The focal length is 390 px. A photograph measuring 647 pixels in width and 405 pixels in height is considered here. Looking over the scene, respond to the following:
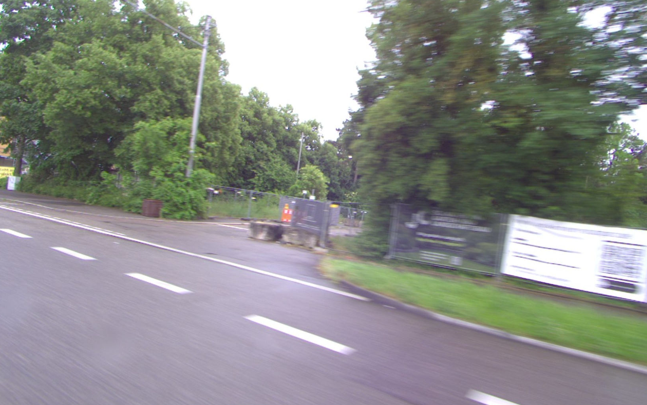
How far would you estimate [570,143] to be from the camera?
973 cm

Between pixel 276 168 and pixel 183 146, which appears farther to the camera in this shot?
pixel 276 168

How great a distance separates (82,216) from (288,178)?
104ft

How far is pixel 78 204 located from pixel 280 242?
13.6m

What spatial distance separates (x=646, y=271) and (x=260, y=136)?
46376 millimetres

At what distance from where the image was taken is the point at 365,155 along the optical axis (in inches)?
466

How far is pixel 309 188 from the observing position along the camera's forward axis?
46.5 meters

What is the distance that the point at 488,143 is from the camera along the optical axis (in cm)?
1122

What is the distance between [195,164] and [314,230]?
8792 mm

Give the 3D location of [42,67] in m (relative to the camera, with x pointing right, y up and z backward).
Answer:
(-14.77, 6.83, -21.60)

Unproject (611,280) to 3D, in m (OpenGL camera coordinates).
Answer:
(7.47, -1.96, -9.74)

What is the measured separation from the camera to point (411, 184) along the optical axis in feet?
37.7

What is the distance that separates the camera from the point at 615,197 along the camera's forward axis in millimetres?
12939

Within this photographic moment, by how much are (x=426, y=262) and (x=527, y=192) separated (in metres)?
3.63

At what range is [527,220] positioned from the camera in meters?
11.0

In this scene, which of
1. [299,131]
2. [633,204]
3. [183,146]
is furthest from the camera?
[299,131]

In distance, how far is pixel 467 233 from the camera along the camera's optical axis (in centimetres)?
1183

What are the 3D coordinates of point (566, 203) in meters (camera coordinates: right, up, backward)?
(6.65, -0.02, -10.38)

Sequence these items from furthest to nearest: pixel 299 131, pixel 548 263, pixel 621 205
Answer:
pixel 299 131
pixel 621 205
pixel 548 263

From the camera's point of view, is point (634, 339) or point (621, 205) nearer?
point (634, 339)

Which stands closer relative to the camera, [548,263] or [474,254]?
[548,263]

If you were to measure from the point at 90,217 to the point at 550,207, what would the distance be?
17.7 metres

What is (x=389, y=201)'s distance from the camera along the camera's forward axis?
13426mm
